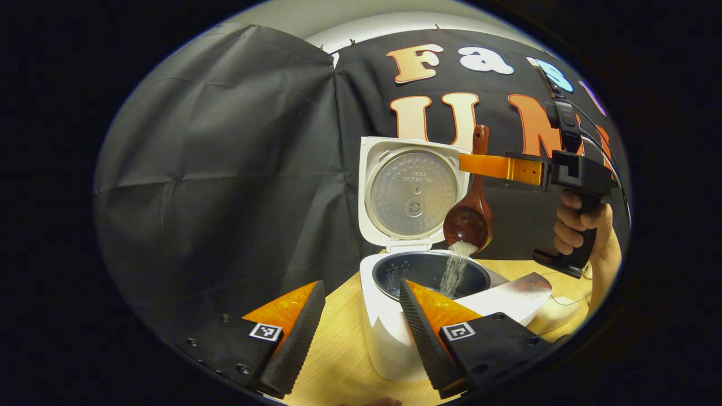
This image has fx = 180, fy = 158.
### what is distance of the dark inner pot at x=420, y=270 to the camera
Roughly 0.360 metres.

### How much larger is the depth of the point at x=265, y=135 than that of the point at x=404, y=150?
Roughly 0.190 metres.

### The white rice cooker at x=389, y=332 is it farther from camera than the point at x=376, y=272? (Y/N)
N.

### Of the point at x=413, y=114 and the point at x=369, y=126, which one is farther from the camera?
The point at x=369, y=126.

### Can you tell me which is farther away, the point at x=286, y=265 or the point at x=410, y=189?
The point at x=286, y=265.

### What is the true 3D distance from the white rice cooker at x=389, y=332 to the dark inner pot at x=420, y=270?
Roughly 0.281 metres.

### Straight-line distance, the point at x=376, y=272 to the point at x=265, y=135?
Roughly 0.563 metres.

